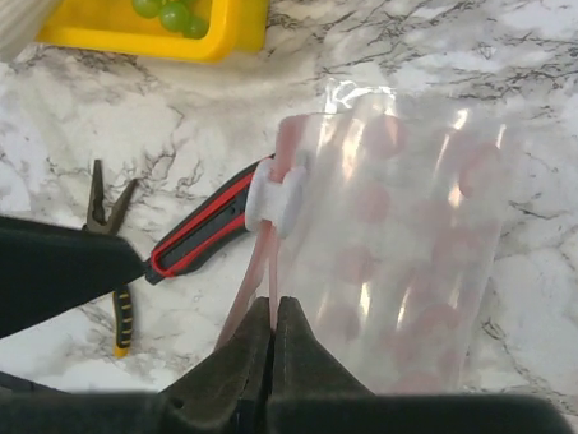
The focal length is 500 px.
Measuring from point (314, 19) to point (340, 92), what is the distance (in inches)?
1.88

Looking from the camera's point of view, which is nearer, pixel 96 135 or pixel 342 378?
pixel 342 378

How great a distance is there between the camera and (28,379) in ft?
1.641

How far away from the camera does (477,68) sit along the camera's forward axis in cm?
26.9

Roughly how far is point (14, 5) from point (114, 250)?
244 millimetres

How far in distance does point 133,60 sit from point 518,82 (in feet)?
0.898

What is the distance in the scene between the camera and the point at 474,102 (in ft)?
0.891

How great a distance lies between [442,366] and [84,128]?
0.333m

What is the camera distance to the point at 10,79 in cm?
46.2

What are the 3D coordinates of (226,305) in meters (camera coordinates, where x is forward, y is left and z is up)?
(0.367, 0.046, -0.065)

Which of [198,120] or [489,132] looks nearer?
[489,132]

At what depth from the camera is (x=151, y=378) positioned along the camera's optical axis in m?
0.413

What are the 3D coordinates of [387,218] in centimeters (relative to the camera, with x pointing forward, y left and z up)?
(29.4, -5.8, -0.1)

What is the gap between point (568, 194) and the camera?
253 mm

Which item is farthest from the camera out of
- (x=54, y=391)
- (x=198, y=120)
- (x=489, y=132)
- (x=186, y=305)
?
(x=54, y=391)

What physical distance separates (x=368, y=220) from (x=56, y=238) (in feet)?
0.655

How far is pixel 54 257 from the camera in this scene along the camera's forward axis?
13.4 centimetres

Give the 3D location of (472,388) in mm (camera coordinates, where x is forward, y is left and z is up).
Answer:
(285, -107, -100)

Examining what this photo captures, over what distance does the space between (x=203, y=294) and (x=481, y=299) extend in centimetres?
19.9

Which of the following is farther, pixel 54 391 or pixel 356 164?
pixel 54 391

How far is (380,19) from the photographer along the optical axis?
29.2cm

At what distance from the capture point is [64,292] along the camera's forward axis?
143 mm

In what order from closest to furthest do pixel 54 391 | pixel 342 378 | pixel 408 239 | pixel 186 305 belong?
1. pixel 342 378
2. pixel 408 239
3. pixel 186 305
4. pixel 54 391
